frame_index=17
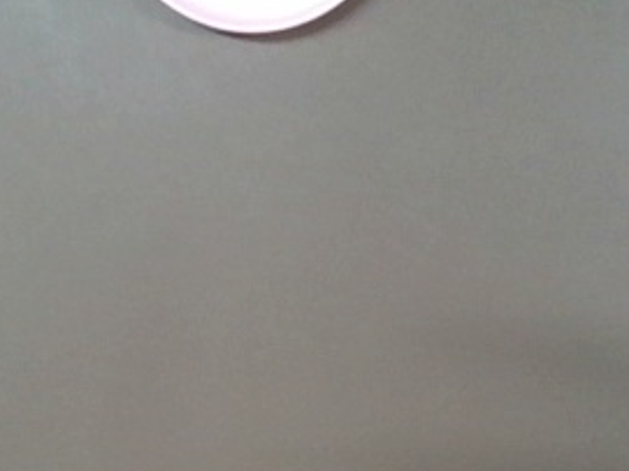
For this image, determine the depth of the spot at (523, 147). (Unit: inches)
25.4 inches
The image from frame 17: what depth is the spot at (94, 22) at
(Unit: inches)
25.3 inches
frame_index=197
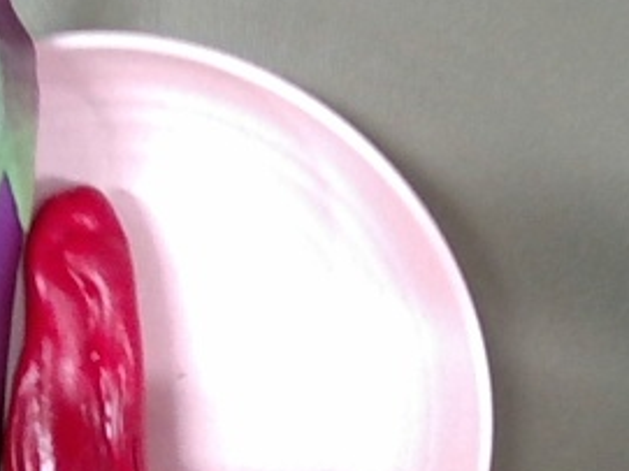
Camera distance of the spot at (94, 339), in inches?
8.6 inches
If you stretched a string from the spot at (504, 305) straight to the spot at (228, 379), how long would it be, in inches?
3.1 inches
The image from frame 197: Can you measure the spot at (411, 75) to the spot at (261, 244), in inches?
2.4 inches
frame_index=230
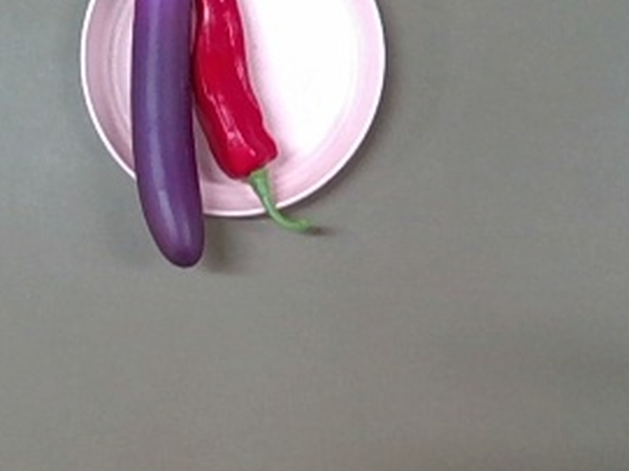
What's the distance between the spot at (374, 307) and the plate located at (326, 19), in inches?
7.7 inches
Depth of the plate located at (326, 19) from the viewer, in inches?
24.3 inches
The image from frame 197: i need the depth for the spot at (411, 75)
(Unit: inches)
9.8 inches
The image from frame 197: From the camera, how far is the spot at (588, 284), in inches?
9.8 inches
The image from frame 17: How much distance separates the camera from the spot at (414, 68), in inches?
25.3 inches
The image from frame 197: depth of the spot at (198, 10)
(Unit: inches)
9.9 inches
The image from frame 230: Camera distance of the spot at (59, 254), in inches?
25.0 inches
